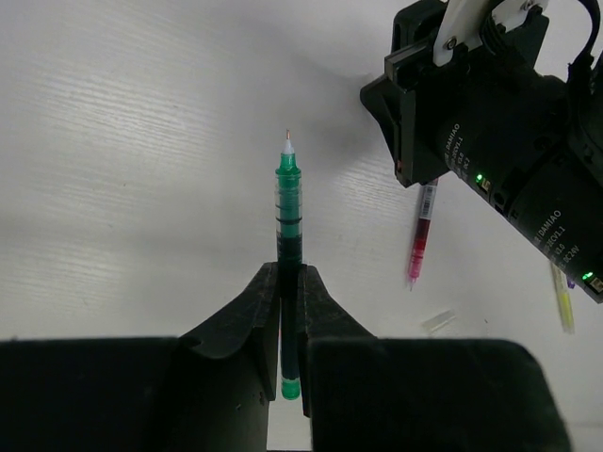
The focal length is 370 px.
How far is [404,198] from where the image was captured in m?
0.315

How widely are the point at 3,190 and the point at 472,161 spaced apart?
0.266m

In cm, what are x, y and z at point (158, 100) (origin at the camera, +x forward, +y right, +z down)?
(24.3, -9.7, -8.7)

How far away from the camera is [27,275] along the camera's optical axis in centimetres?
23.3

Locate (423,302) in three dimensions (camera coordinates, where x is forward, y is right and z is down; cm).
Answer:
(33.7, 10.9, 6.5)

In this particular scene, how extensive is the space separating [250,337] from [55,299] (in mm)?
225

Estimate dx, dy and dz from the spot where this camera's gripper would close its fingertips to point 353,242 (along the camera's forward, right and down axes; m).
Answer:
(0.156, 0.047, -0.007)

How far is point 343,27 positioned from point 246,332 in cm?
26.7

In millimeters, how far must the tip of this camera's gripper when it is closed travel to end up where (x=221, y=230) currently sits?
133

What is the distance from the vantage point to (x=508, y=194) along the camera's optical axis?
0.503 feet

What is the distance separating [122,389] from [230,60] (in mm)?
261

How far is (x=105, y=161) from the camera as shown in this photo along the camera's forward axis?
238 millimetres

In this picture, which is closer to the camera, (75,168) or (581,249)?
(581,249)

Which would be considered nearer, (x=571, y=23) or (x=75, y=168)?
(x=75, y=168)

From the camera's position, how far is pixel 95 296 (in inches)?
9.76

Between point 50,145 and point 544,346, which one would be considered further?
point 544,346

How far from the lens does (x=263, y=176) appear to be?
0.273 m

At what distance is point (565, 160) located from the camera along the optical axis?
137 mm

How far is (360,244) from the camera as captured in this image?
30.8cm

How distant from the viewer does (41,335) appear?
0.241 meters

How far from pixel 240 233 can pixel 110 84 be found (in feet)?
0.422

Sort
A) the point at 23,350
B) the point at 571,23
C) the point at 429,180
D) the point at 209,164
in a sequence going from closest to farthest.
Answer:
1. the point at 23,350
2. the point at 429,180
3. the point at 209,164
4. the point at 571,23

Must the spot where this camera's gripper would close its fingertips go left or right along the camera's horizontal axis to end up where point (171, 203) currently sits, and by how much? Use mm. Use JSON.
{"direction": "left", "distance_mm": 86}

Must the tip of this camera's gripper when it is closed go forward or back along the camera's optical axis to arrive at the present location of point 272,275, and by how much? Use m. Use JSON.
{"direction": "back", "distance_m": 0.023}

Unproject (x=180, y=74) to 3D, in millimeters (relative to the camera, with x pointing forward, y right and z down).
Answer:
(245, -83, -105)

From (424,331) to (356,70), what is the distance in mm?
237

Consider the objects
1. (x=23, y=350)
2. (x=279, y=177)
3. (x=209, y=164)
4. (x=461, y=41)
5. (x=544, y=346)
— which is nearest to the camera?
(x=23, y=350)
